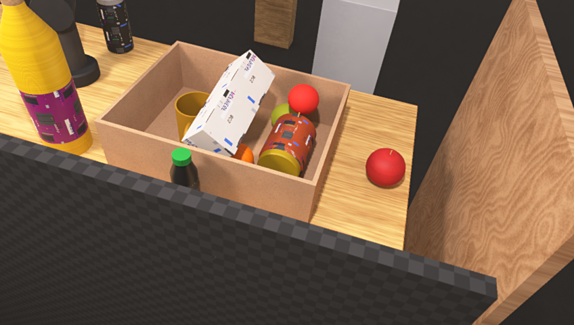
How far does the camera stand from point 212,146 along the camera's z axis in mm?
682

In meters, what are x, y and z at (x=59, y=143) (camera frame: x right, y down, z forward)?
(-0.431, -0.035, 0.768)

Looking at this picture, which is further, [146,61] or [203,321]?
[146,61]

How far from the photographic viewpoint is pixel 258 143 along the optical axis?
34.34 inches

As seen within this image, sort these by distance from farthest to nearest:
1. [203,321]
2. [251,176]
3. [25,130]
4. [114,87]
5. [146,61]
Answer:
[146,61] → [114,87] → [25,130] → [251,176] → [203,321]

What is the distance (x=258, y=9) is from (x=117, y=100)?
7.120ft

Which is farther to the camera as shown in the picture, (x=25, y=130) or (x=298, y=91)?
(x=25, y=130)

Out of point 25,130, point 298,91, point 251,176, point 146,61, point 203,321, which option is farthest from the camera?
point 146,61

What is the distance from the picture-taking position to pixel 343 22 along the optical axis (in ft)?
6.516

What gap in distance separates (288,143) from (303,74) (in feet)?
0.626

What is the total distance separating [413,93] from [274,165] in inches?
82.41

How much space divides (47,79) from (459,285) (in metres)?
0.681

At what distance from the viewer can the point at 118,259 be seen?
0.498m

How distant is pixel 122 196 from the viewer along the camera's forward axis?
39.4 centimetres

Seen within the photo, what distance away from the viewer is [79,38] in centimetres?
91.3

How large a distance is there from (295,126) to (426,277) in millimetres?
481

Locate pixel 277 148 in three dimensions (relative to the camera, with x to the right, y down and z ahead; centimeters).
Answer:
(-1.7, -2.5, 74.5)

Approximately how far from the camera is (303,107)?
0.788m

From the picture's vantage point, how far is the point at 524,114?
1.972 ft

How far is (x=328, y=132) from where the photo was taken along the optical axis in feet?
3.010

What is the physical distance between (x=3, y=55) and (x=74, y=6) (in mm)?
266

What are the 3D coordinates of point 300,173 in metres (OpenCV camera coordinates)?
(0.025, 0.021, 0.776)

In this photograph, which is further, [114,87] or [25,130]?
[114,87]
